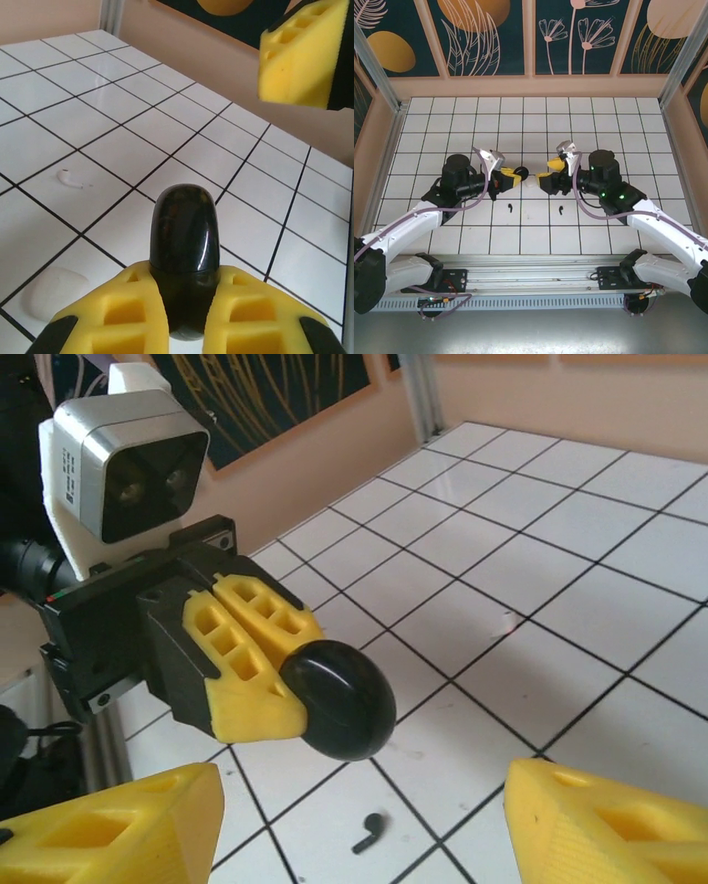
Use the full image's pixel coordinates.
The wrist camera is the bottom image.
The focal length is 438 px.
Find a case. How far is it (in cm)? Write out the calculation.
Position in the image: (337, 700)
Edges: (321, 640), (363, 759)
Size in the image = √((363 − 321)² + (759 − 640)²) = 126 px
Actual size ≈ 4.6 cm
Distance = focal length × actual size ÷ size in the image = 438 × 4.6 ÷ 126 = 16.0 cm
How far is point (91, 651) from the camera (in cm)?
16.8
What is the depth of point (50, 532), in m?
0.202
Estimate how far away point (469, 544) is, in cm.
52.9
